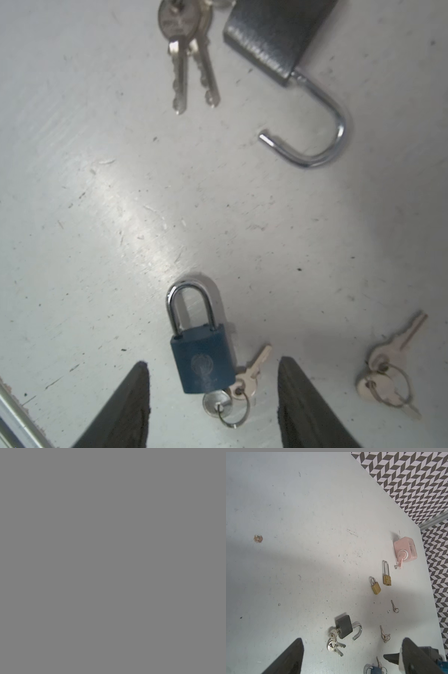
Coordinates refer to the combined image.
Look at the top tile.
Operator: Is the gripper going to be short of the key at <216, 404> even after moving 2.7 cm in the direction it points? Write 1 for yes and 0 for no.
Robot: 0
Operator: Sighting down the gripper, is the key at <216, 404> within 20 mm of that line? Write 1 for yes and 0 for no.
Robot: 0
